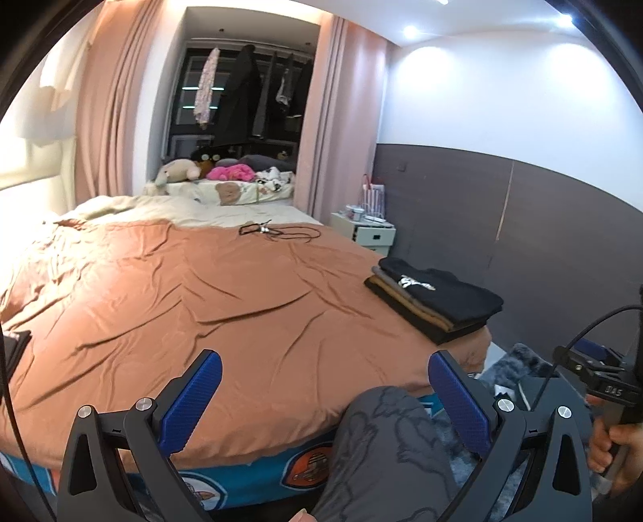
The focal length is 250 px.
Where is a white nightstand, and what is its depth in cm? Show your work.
Location: (376, 236)
Edge pixels: (331, 216), (393, 242)
Size in pixels = sqrt((393 - 331)^2 + (242 - 216)^2) = 67 px
Physical size ≈ 52.9 cm
Depth = focal length * physical size / size in pixels = 250 * 52.9 / 67 = 197.4 cm
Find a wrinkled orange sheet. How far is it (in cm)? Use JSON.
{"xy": [119, 305], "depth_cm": 48.3}
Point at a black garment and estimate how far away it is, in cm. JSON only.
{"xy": [235, 113], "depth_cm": 159.3}
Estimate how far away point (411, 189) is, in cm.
171.1
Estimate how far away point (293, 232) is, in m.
1.169
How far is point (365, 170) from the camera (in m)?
1.918
